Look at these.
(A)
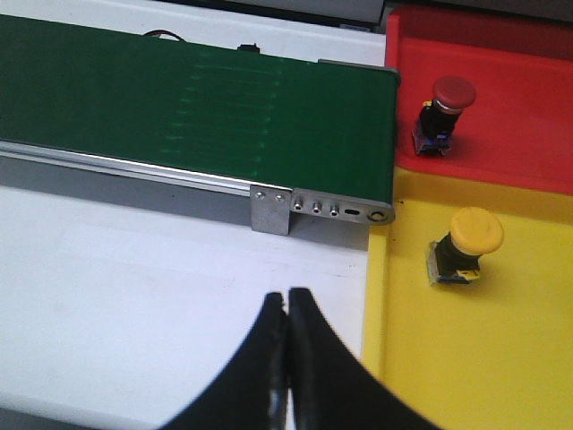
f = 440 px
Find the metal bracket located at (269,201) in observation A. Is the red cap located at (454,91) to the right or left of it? right
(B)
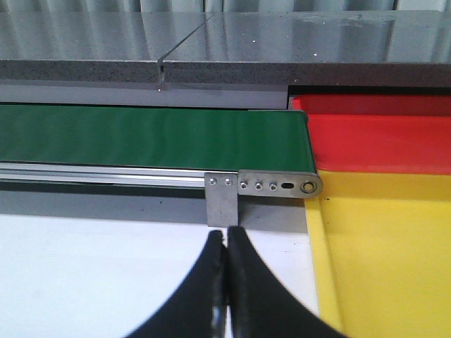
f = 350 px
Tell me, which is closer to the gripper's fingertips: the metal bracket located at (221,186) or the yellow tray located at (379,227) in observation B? the metal bracket
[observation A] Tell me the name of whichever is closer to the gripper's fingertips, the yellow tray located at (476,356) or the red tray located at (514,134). the yellow tray
